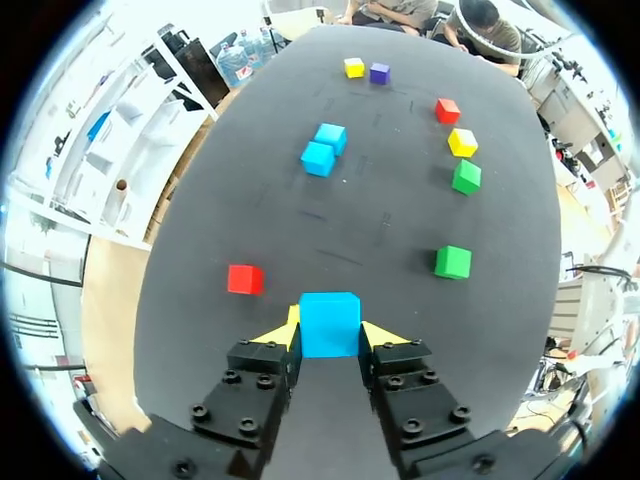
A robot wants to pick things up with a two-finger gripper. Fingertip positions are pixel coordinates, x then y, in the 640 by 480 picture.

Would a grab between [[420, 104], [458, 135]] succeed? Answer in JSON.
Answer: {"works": false, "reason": "slips"}

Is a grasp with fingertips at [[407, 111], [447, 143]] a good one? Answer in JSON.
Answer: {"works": false, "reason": "misses"}

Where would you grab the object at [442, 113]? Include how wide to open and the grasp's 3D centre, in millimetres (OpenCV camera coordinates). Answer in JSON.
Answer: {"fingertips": [[426, 101], [463, 131]], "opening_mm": 80, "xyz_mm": [186, -208, 256]}

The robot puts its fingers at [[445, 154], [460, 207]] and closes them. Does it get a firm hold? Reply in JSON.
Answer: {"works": true}

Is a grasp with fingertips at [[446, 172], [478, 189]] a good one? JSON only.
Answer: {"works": true}

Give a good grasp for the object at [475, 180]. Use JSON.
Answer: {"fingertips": [[445, 172], [479, 196]]}

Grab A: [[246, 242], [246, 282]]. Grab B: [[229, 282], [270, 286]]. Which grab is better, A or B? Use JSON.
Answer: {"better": "B", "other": "finger_hits_object"}

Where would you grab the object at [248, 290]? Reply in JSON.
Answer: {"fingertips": [[225, 266], [275, 298]]}

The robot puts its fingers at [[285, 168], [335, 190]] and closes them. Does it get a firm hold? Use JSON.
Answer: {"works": false, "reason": "slips"}

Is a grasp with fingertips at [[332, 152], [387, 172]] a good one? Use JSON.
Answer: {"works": false, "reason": "finger_hits_object"}

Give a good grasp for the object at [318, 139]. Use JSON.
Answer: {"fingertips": [[303, 144], [352, 162]]}

